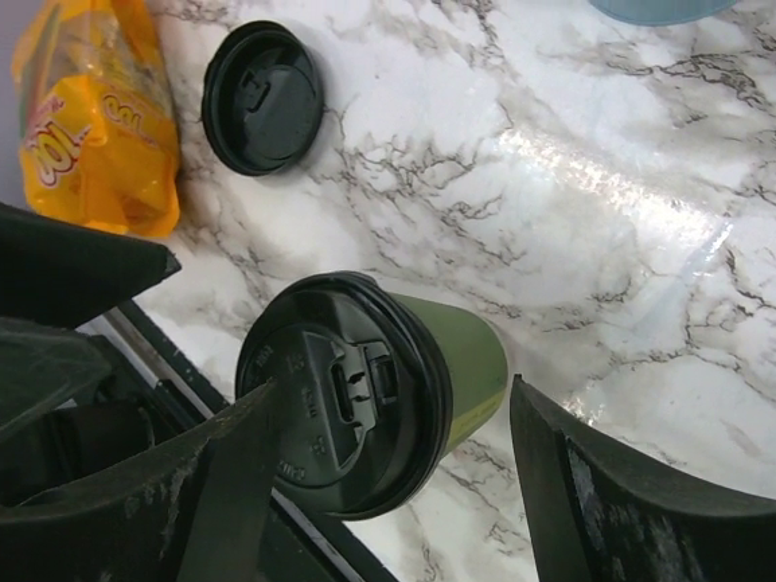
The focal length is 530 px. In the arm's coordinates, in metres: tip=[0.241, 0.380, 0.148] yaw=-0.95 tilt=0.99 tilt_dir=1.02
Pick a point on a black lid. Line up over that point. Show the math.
Black lid: pixel (261, 108)
Spot straight below the gripper: (437, 386)
Offset right in the image ≈ -0.178 m
Offset up in the image ≈ 0.164 m
Image right, in the arm's axes = (cos(yaw), sin(yaw)) = (cos(-0.95), sin(-0.95)) = (0.582, -0.813)
Image up, in the arm's axes = (-sin(yaw), cos(yaw)) = (0.813, 0.582)
Move = offset right × image right + offset up × image up = -0.178 × (0.582, -0.813) + 0.164 × (0.813, 0.582) = (0.030, 0.240) m
Target = tip + move = (0.241, 0.380) + (0.030, 0.240) = (0.271, 0.620) m
Length of the move = √(0.030² + 0.240²) = 0.242 m
Lined up to begin with (within 0.02 m)? 0.242 ≥ 0.02, so no
